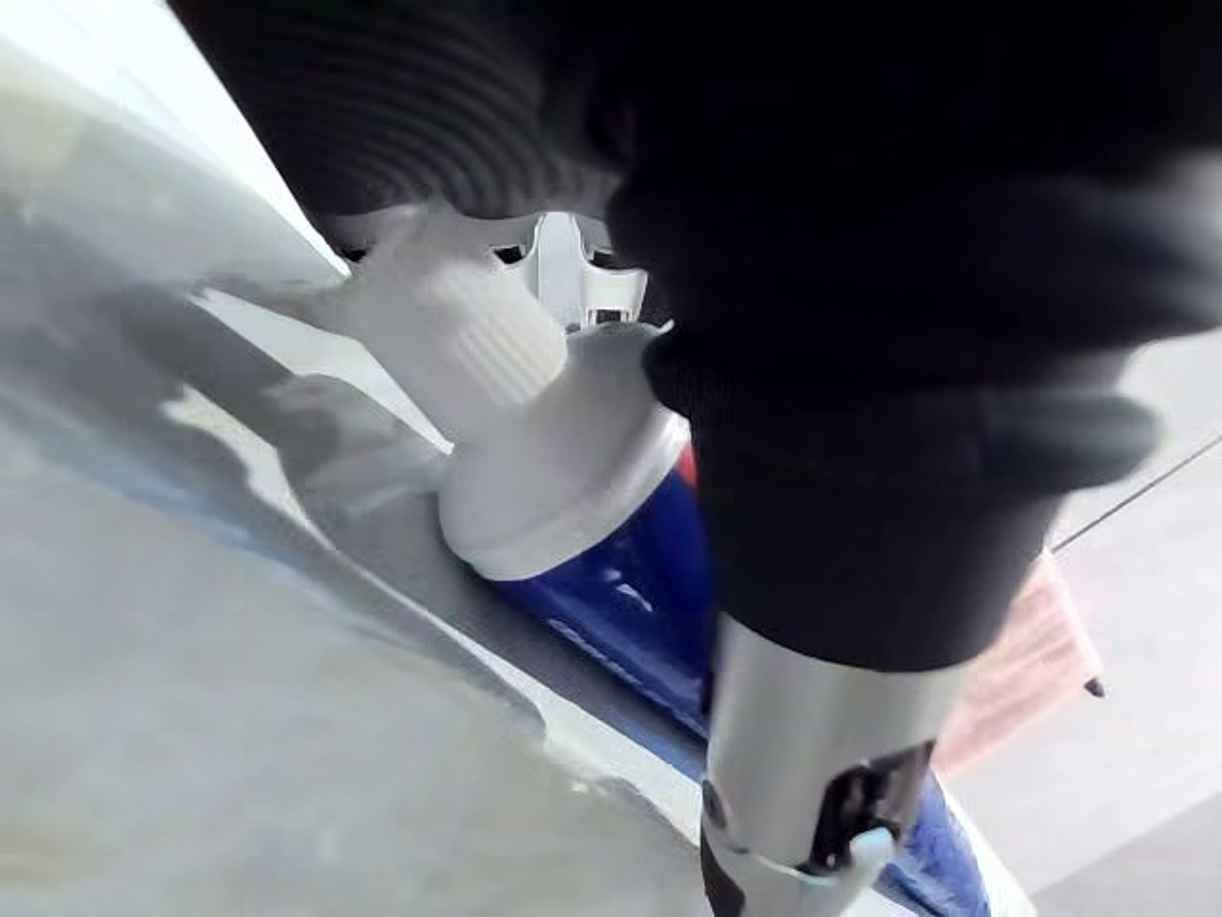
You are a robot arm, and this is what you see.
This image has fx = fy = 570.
| object width the white ribbed cap near (461, 333) (centimetres) | 3.1 |
